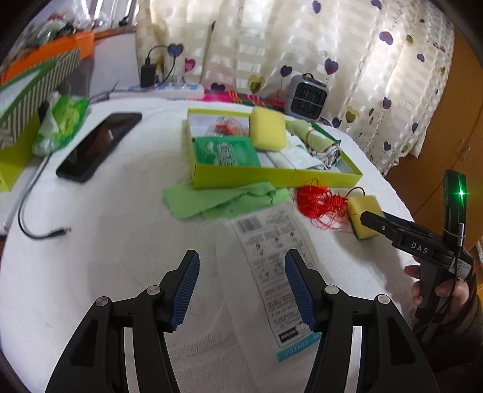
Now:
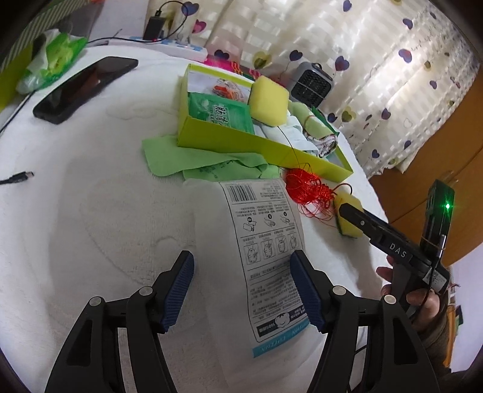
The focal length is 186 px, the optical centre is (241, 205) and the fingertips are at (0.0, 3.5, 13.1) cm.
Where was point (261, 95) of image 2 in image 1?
[259, 126]
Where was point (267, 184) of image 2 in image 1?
[271, 211]
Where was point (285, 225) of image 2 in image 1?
[293, 244]
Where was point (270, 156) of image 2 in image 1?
[278, 181]
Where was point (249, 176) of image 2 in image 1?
[261, 204]
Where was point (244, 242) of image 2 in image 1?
[256, 265]
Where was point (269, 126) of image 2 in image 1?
[273, 151]
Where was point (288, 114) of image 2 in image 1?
[288, 135]
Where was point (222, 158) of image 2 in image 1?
[235, 193]
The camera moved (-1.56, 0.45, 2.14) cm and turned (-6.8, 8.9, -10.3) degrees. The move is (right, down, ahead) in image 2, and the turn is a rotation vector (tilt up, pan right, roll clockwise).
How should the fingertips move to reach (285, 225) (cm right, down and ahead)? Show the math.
Same point in image 1: (293, 244)
Lens distortion: small
With the camera's turn undone = (293, 244) rotated by (6.8, -8.9, 10.3) degrees = (257, 226)
Shift in x = 257 - 285 = -28 px
Pixels from centre = 257 - 241 = 16 px
Depth = (focal length · move right - pixels from centre · move ahead) / shift = (186 · (-1.56) - 16 · 2.14) / (-28) = (-290.16 - 34.24) / (-28) = -324.4 / (-28) = 11.6 cm
Right of the camera = (x - centre x) · depth / focal length = (285 - 241) · 11.6 / 186 = 2.7 cm
Down from the camera = (y - centre y) · depth / focal length = (225 - 205) · 11.6 / 186 = 1.2 cm
From the fingertips = (right, down, depth) - fingertips = (2.7, 1.2, 11.6) - (0.0, 3.5, 13.1) = (2.7, -2.3, -1.5) cm
Between the fingers? no
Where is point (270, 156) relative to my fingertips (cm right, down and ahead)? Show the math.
Same point in image 1: (278, 181)
Lens distortion: too large to triangulate
Estimated depth ≈ 19.6 cm
Right of the camera ≈ 3.2 cm
Down from the camera ≈ -5.3 cm
From the fingertips = (right, down, depth) - fingertips = (3.2, -5.3, 19.6) - (0.0, 3.5, 13.1) = (3.2, -8.8, 6.5) cm
Between the fingers? no
